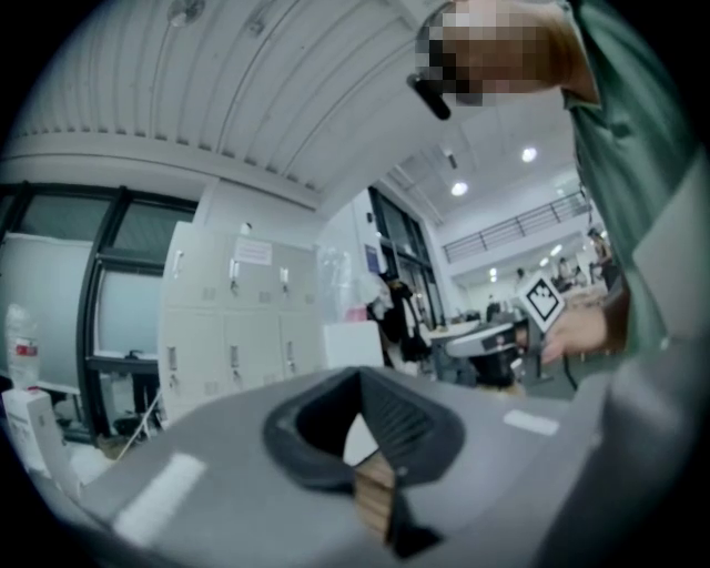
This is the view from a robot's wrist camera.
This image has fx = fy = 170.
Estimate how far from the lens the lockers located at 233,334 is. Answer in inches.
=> About 27.0 in.
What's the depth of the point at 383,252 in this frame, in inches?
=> About 141.9 in.
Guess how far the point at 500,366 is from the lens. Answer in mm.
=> About 200 mm.
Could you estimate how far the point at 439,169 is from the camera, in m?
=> About 4.087 m.
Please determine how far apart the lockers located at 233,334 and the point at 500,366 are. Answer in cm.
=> About 96.3 cm.
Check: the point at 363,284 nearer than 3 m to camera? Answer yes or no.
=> Yes.
